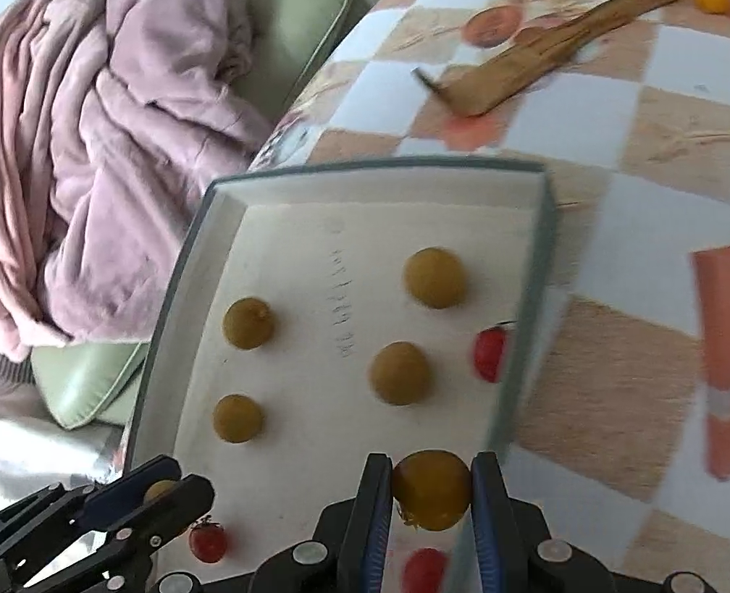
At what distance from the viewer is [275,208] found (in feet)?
0.923

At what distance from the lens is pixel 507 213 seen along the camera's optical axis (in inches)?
7.70

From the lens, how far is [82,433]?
646 millimetres

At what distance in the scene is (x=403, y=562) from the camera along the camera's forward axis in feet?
0.533

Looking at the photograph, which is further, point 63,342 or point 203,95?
point 63,342

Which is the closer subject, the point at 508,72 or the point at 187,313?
the point at 508,72

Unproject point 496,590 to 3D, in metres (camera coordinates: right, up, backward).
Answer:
(0.023, -0.053, -0.066)

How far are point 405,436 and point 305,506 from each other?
2.50 inches

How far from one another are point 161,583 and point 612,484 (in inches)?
5.90

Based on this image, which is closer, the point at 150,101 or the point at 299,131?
the point at 299,131

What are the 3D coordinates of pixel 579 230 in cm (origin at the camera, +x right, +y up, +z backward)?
(9.3, 3.1, -17.9)

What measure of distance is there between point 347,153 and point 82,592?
267 mm

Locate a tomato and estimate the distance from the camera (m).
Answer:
[432,489], 0.108 m

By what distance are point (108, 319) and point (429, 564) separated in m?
0.574

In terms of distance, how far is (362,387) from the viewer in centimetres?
20.1

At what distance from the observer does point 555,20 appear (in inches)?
9.28

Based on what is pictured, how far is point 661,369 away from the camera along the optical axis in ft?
0.460

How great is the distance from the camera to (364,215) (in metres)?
0.238
